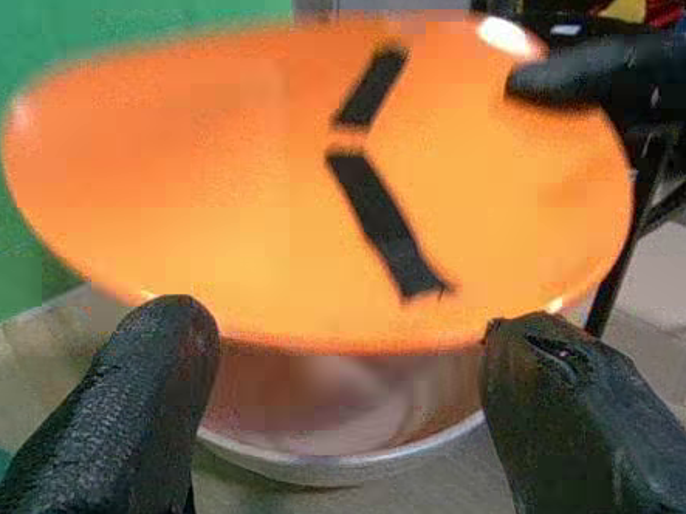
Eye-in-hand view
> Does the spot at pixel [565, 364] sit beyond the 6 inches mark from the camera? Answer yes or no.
no
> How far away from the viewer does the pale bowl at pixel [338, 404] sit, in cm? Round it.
about 29 centimetres
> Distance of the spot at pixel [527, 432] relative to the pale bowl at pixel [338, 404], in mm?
about 214 millimetres
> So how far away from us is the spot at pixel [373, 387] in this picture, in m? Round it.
about 0.30 metres
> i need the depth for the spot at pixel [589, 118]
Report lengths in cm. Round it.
about 26 centimetres
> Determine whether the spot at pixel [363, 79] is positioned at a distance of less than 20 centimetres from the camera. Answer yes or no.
no
